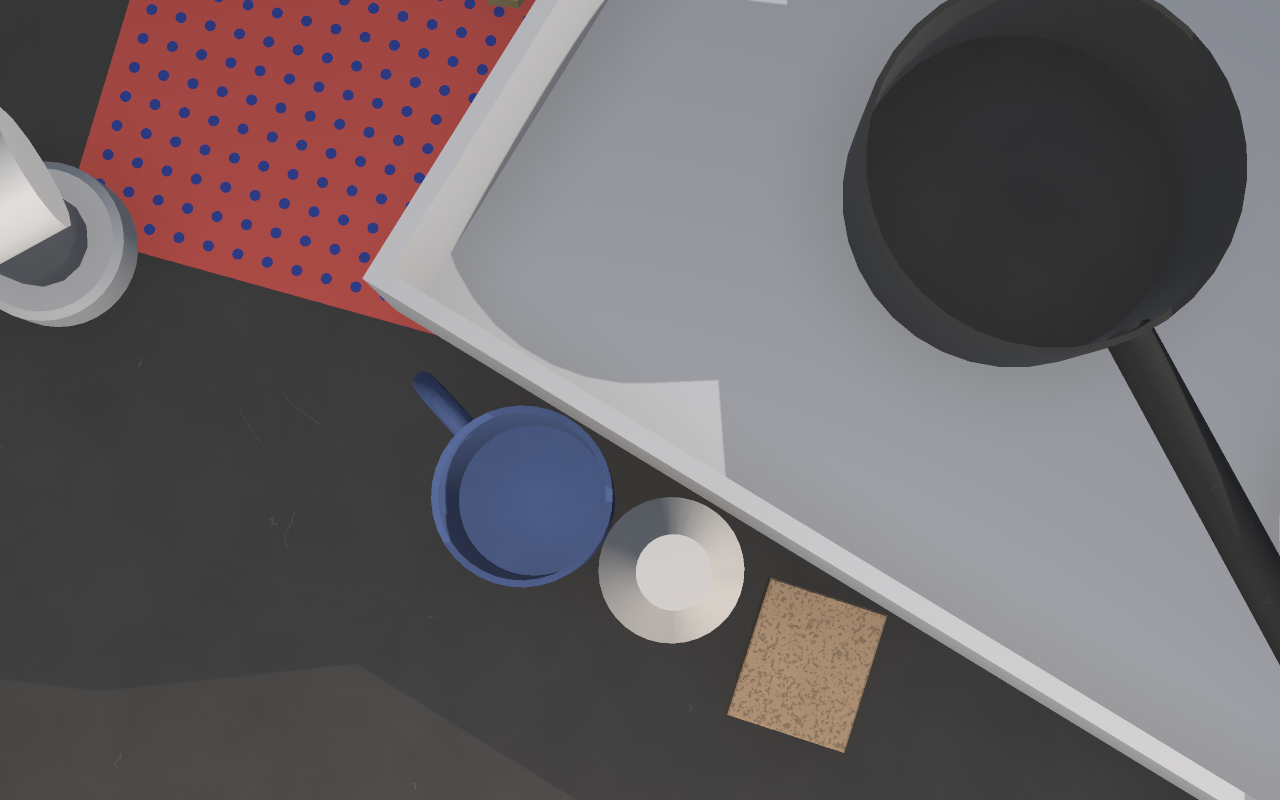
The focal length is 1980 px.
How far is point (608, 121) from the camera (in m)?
0.963
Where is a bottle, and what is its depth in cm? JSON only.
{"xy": [671, 570], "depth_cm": 77.9}
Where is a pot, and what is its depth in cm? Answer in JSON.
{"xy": [1062, 212], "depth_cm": 95.7}
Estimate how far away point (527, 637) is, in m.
0.951
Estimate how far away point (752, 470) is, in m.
0.952
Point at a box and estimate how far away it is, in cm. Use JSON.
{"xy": [805, 664], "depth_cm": 92.8}
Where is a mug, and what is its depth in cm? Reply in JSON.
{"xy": [517, 490], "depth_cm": 95.2}
